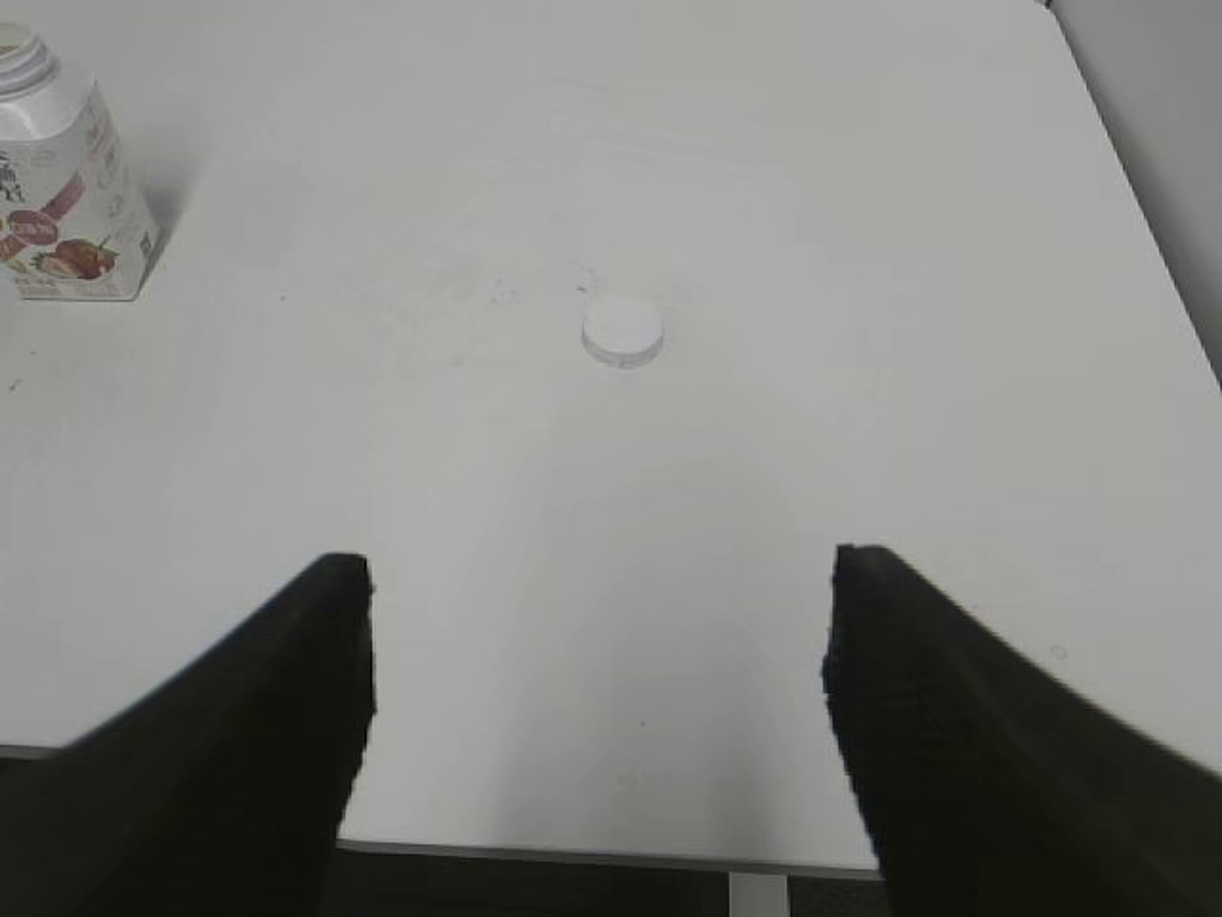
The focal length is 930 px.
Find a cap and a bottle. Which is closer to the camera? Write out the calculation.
Cap: at (623, 331), depth ~ 44.3 cm
Bottle: at (67, 190), depth ~ 39.2 cm
Depths: 39.2 < 44.3
Closer to the camera: bottle
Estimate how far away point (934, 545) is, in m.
0.383
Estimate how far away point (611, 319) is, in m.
0.447
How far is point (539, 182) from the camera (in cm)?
50.9
